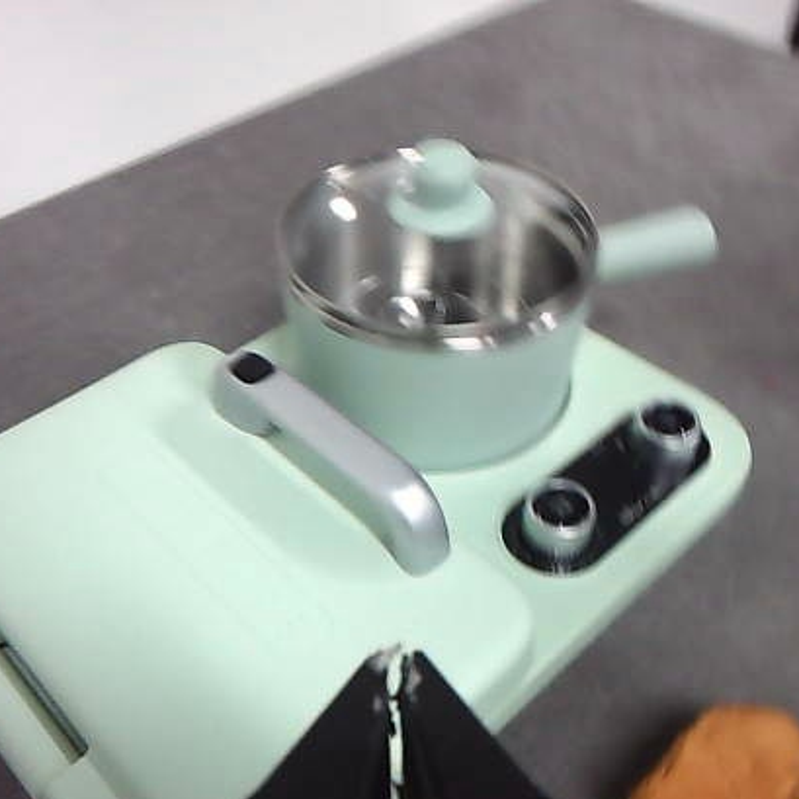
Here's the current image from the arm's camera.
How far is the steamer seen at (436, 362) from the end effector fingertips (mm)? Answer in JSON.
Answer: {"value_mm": 280}
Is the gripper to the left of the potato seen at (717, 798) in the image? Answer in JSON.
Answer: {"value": true}
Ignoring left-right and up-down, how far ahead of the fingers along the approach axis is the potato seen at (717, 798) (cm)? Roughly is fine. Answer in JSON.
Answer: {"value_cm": 18}
